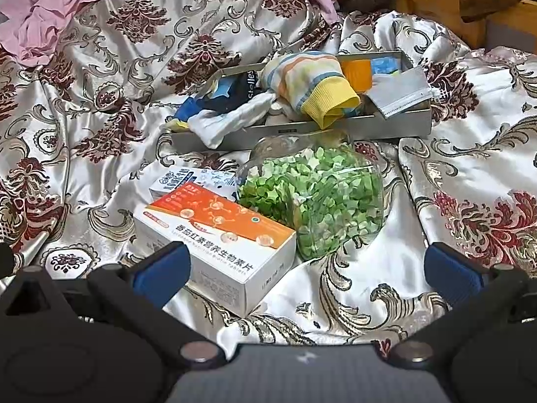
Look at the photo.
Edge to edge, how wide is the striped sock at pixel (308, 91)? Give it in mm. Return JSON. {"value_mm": 88}
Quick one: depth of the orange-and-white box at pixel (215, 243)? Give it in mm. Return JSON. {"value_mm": 280}
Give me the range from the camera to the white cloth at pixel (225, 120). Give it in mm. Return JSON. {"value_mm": 435}
